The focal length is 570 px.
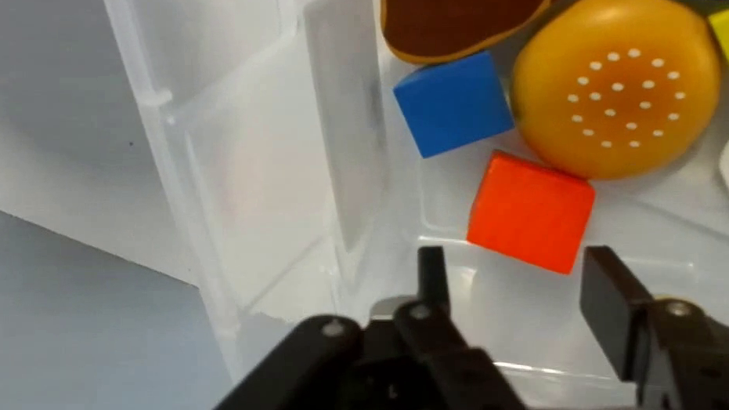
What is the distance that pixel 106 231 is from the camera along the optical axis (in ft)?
1.28

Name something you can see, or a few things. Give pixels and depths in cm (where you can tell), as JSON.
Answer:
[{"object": "clear plastic bin", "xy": [246, 162]}, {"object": "blue block", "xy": [454, 103], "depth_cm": 20.6}, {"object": "red block", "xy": [532, 211], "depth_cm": 22.2}]

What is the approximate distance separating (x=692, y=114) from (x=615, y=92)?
0.03m

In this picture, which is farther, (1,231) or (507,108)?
(1,231)

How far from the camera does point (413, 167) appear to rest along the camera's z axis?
26.5 centimetres

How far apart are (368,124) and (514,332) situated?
155mm

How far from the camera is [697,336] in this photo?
10.9 cm

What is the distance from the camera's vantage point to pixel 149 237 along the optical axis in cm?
37.8

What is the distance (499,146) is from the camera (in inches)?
9.43

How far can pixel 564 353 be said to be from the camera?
1.001ft

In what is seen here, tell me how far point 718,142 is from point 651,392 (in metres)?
0.14

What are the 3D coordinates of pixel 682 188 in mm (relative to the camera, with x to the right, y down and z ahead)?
(128, -7, 222)

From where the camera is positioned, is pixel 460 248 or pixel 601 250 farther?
pixel 460 248

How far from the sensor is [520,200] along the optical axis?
22.3cm

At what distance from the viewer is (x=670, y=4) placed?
0.568ft

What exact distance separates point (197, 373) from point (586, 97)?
279mm

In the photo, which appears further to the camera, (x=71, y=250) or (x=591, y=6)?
(x=71, y=250)

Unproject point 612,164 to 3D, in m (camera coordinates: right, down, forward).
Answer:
(0.090, -0.015, 0.202)
